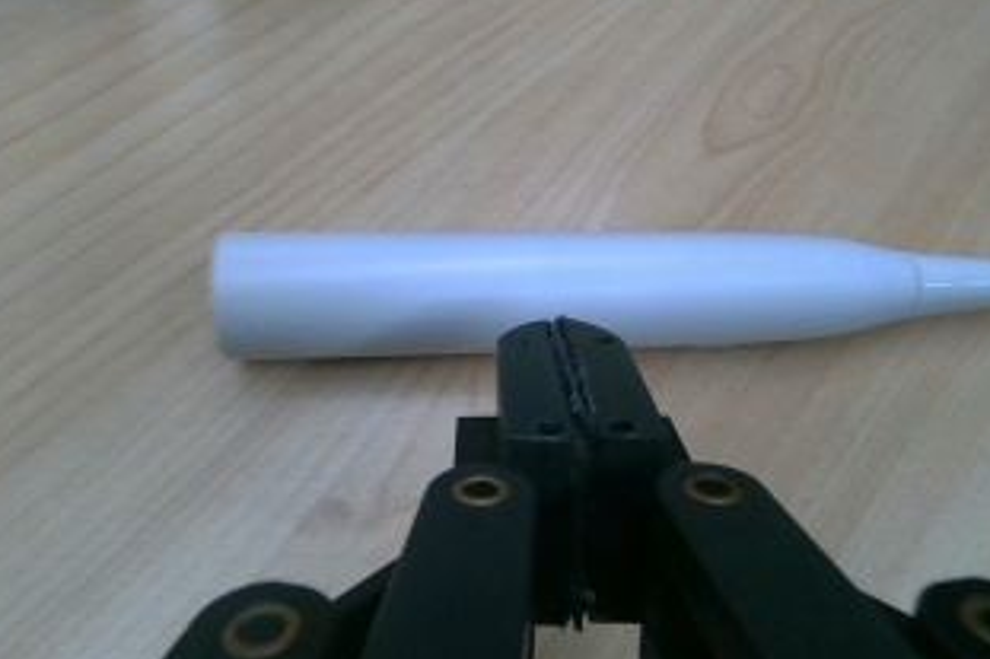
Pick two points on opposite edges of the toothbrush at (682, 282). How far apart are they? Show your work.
Actual size ≈ 2.5 cm
Opposite edges: (682, 232), (683, 343)
Size in pixels = √((683 − 682)² + (343 − 232)²) = 111 px
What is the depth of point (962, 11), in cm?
22.4
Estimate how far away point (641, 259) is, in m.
0.146
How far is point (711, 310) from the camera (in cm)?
14.7
